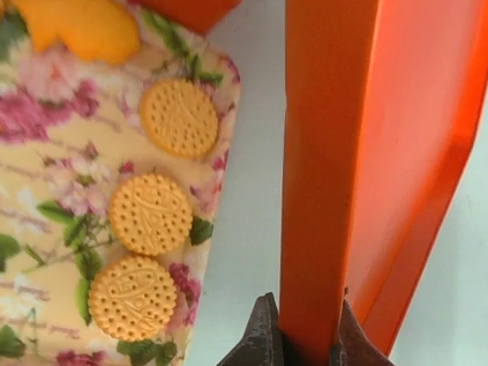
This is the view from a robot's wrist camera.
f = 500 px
Q: Want the round golden cookie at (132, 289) farther from the image centre? Push it from which side, right or left?
A: Right
Q: Suppose the arm on whichever side of the frame is closer handles the round golden cookie. Is that the left-side arm?
A: Yes
